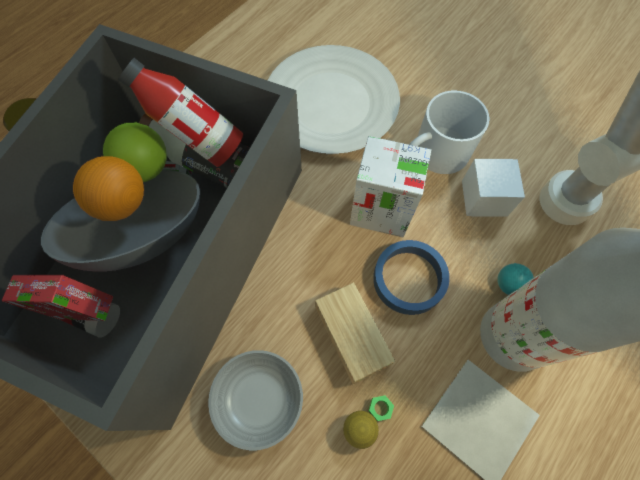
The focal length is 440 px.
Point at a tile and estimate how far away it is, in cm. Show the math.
Position in the image: (480, 422)
Endpoints: (456, 455), (506, 390)
Span in pixels = √((506 − 456)² + (455 − 390)²) = 82 px
Actual span ≈ 9.7 cm
Depth = focal length × actual span / span in pixels = 440 × 9.7 / 82 = 52.0 cm
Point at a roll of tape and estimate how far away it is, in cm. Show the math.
Position in the image: (425, 254)
Endpoints: (394, 310), (427, 244)
Span in pixels = √((427 − 394)² + (310 − 244)²) = 74 px
Actual span ≈ 9.8 cm
Depth = focal length × actual span / span in pixels = 440 × 9.8 / 74 = 58.3 cm
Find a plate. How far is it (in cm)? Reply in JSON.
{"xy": [339, 97], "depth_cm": 70.0}
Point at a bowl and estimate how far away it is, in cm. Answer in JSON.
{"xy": [125, 234], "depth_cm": 56.1}
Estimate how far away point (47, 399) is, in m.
0.368
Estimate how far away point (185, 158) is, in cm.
57.7
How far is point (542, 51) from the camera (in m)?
0.743
